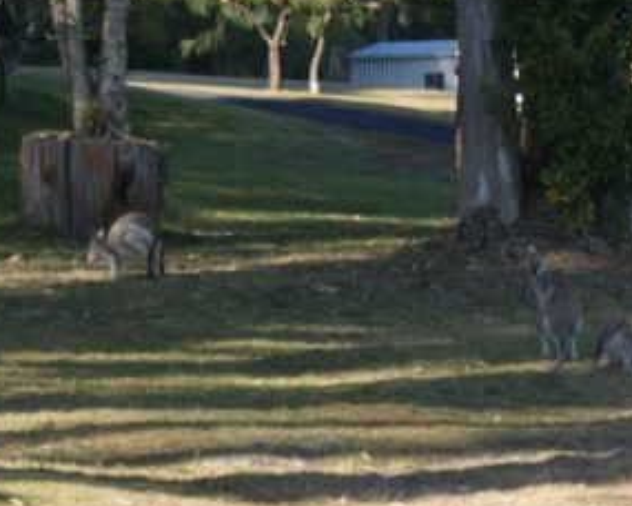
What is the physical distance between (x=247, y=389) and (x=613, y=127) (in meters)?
9.36

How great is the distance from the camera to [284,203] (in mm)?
34570

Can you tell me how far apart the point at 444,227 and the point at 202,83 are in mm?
42661

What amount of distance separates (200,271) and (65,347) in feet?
20.8

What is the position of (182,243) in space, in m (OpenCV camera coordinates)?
(-1.58, -0.12, 28.83)

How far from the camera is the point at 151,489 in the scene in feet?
44.5

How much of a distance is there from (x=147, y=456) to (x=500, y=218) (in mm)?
12650

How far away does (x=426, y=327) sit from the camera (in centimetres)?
2203

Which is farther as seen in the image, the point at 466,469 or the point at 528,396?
the point at 528,396

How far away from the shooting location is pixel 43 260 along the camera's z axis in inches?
1028

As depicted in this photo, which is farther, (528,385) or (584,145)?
(584,145)

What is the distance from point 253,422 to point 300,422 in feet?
1.09

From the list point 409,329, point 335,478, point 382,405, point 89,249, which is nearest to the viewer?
point 335,478

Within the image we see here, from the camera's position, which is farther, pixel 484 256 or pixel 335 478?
pixel 484 256

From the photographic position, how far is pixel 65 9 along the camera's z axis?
96.5 feet

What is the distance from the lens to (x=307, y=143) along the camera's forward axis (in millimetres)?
47538

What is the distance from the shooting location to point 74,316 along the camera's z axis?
852 inches

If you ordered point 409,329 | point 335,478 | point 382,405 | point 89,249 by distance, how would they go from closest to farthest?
1. point 335,478
2. point 382,405
3. point 409,329
4. point 89,249

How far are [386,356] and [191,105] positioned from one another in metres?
31.1

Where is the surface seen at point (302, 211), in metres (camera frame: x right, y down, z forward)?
(-0.18, -0.56, 33.48)

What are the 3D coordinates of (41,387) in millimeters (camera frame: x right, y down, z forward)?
(-1940, 946, 17054)

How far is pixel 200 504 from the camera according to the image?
13.2 meters

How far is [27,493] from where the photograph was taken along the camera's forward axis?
13.0 metres
